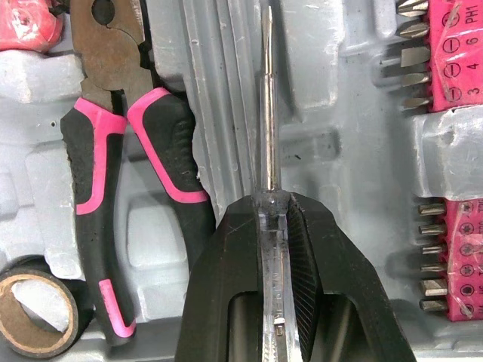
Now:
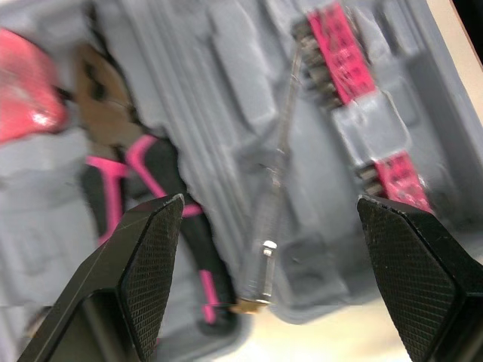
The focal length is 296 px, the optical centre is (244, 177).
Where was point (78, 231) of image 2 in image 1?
[56, 187]
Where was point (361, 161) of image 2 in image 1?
[430, 194]
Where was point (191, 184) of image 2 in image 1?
[203, 166]
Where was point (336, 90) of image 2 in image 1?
[430, 88]
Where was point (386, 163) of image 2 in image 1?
[463, 205]
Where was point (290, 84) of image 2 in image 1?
[366, 61]
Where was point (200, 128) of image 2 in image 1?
[230, 96]
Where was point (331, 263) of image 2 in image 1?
hidden
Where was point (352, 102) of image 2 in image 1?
[449, 112]
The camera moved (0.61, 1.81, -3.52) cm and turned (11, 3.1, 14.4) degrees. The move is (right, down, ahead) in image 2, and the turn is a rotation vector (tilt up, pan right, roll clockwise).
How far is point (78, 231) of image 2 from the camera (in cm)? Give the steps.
Same point in image 1: (56, 187)
Lens distortion: small
Without the rotation = (56, 187) rotated by (-11, -3.1, -14.4) degrees = (41, 299)
Disparity in y = 299 - 231 = 68 px
Pixels from centre = 299 - 177 = 122 px
Depth = (focal length × move down - pixels from centre × move ahead) / disparity = (296 × 1.81 - 122 × (-3.52)) / 68 = (535.76 - (-429.44)) / 68 = 965.2 / 68 = 14.2 cm
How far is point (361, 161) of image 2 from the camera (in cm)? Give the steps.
Same point in image 1: (430, 194)
Lens distortion: small
Without the rotation = (430, 194) rotated by (-11, -3.1, -14.4) degrees = (416, 205)
Disparity in x = 416 - 361 = 55 px
Pixels from centre = 416 - 244 = 172 px
Depth = (focal length × move right - pixels from centre × move ahead) / disparity = (296 × 0.61 - 172 × (-3.52)) / 55 = (180.56 - (-605.44)) / 55 = 786 / 55 = 14.3 cm
